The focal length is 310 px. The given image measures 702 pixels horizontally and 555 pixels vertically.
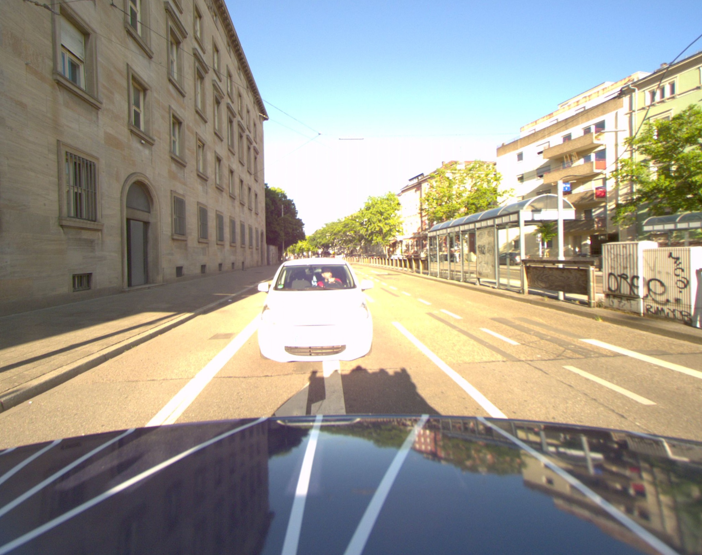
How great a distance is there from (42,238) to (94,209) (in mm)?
2152

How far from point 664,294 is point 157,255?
1602 centimetres

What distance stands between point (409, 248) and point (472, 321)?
6235 centimetres

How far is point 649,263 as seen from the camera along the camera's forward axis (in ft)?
21.2

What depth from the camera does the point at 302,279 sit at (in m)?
6.22

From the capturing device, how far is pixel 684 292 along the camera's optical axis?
598 cm

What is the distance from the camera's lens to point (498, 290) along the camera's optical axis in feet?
37.7

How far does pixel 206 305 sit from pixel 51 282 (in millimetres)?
4136

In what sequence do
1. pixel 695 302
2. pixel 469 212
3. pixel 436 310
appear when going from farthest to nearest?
pixel 469 212 → pixel 436 310 → pixel 695 302

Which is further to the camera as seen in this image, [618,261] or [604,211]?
[604,211]

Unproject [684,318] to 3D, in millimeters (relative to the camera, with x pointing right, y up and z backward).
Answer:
(5603, -663, -5981)

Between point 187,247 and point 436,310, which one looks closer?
point 436,310

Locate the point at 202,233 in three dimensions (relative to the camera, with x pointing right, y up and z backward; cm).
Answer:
(-924, 274, -1836)

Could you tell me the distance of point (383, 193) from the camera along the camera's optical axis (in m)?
68.8

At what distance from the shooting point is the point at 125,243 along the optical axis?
11.0 meters

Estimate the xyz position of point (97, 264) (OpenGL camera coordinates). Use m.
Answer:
(-8.43, 0.42, -9.52)

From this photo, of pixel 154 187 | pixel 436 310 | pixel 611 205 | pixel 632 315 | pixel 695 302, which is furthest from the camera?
pixel 611 205

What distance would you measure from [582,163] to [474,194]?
12.1 meters

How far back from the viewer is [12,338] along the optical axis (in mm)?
5498

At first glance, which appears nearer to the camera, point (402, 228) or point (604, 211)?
point (604, 211)

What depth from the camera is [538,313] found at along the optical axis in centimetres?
837

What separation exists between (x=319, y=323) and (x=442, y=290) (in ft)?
33.2

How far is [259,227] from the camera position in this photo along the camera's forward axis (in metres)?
36.3
